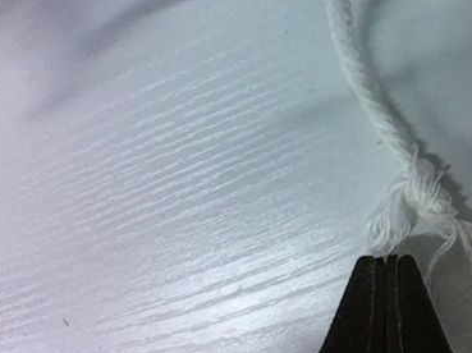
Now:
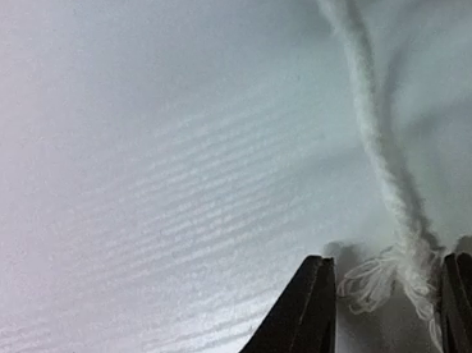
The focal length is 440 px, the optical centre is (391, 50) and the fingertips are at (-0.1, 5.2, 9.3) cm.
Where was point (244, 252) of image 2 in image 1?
[233, 211]
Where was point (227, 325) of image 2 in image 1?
[216, 286]
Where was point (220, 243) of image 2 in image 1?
[208, 202]
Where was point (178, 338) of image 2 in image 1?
[167, 300]
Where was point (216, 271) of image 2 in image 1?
[205, 231]
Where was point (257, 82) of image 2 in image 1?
[244, 35]
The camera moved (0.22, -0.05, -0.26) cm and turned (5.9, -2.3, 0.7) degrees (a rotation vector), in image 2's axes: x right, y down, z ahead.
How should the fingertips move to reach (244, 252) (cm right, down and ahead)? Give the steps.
In image 1: (233, 211)
Lens distortion: too large to triangulate
Estimated depth ≈ 9.9 cm
Right of the camera ≈ -3.7 cm
Down from the camera ≈ 5.1 cm
Offset = (right, down, depth) - fingertips = (-3.7, 5.1, 9.9) - (-0.1, 5.2, 9.3) = (-3.6, -0.1, 0.6) cm
Would the fingertips close on that exact spot? maybe
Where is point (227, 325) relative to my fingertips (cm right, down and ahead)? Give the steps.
In image 1: (216, 286)
Lens distortion: too large to triangulate
Estimated depth ≈ 9.1 cm
Right of the camera ≈ -4.1 cm
Down from the camera ≈ 6.9 cm
Offset = (right, down, depth) - fingertips = (-4.1, 6.9, 9.1) - (-0.1, 5.2, 9.3) = (-4.0, 1.7, -0.2) cm
Would the fingertips close on that exact spot? maybe
